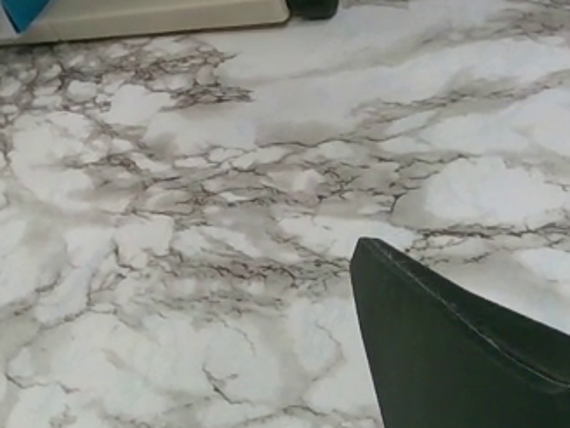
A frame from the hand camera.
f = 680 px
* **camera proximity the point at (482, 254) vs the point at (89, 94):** The point at (482, 254)
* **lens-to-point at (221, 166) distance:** 42.9 cm
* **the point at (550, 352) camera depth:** 9.0 cm
